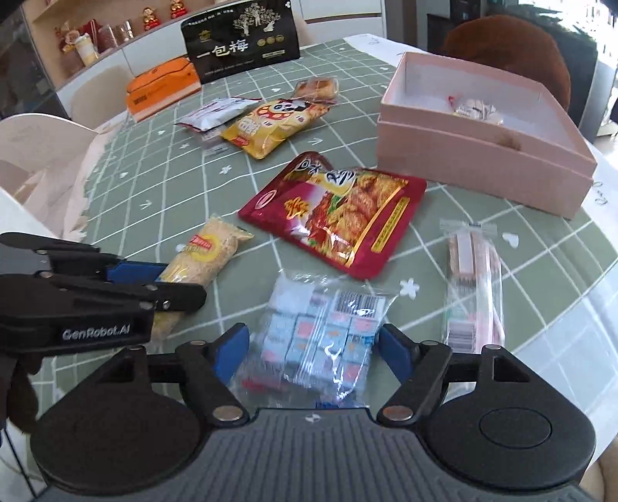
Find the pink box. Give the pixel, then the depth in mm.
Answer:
(482, 162), 193 mm

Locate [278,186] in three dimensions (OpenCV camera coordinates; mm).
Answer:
(-29, -63, 237)

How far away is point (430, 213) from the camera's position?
21.1 centimetres

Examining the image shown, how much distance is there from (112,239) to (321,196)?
22.8 cm

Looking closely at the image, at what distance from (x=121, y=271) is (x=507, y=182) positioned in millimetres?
300

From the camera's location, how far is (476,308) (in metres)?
0.161

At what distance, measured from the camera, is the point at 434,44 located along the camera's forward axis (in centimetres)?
165.1

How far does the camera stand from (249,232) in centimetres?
22.5

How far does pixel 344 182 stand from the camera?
21.7 cm

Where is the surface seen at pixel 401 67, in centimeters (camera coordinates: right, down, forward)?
(9.9, -21.6, 25.9)

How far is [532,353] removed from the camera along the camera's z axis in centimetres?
13.6

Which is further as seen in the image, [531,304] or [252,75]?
[252,75]

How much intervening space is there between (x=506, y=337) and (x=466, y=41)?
1.120m

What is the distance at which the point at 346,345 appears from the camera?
0.147 metres

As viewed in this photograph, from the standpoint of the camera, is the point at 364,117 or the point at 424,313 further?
the point at 364,117

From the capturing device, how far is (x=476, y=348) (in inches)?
5.74

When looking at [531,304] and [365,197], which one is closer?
[531,304]

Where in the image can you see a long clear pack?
[471,278]

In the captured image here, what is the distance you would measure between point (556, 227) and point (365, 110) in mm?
257
